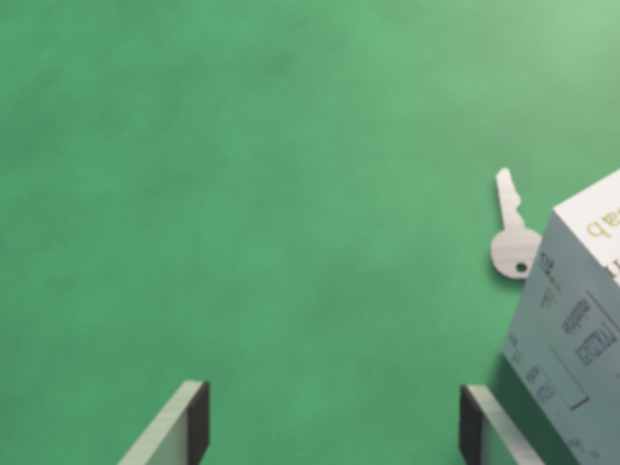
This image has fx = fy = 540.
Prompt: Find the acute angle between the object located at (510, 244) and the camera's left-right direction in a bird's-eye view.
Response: 89 degrees.

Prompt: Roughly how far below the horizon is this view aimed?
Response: 62 degrees.

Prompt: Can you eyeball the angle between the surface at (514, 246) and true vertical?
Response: 90 degrees.

